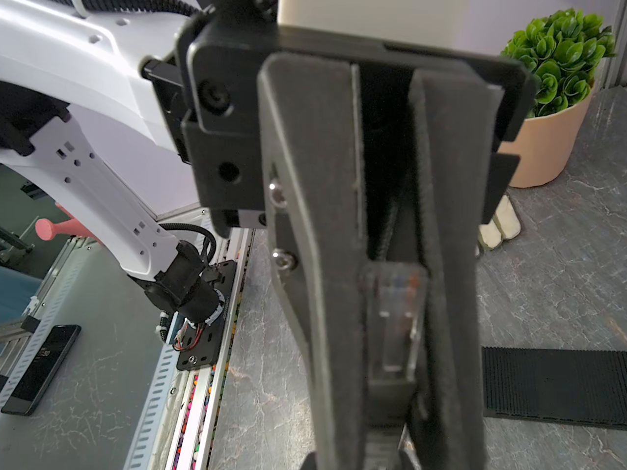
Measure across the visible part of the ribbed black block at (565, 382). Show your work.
Physical span ≈ 7.0 cm
Opposite edges: (564, 423), (567, 349)
Span in the image = √((567 - 564)² + (423 - 349)²) = 74 px
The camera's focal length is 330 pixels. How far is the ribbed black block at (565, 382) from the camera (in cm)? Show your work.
Depth = focal length · physical span / span in the image = 330 · 7.0 / 74 = 31.2 cm
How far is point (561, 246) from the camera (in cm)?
44.3
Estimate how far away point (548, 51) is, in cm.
40.0
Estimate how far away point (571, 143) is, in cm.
45.5
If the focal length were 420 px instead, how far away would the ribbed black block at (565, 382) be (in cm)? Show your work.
Depth = focal length · physical span / span in the image = 420 · 7.0 / 74 = 39.7 cm
